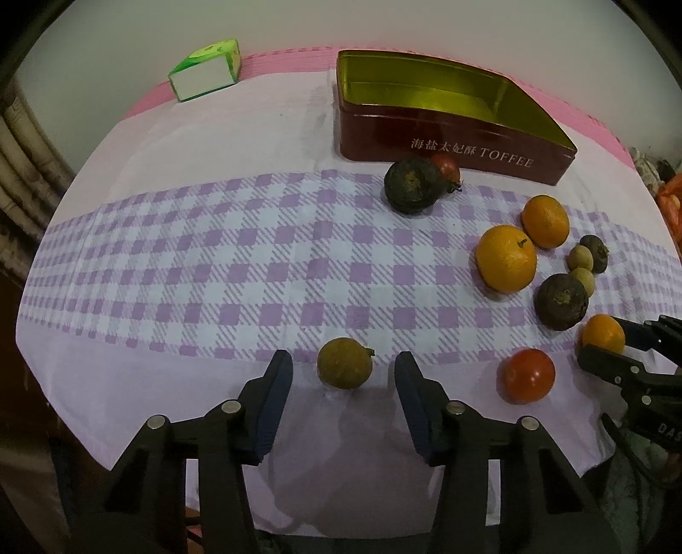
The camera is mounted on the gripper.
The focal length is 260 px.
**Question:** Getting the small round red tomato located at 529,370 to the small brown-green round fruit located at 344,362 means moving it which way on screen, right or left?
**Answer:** left

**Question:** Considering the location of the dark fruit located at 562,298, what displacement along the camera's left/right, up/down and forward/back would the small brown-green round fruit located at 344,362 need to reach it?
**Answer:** 13.7 cm to the right, 2.6 cm up, 0.8 cm forward

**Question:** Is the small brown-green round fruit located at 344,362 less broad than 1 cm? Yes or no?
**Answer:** no

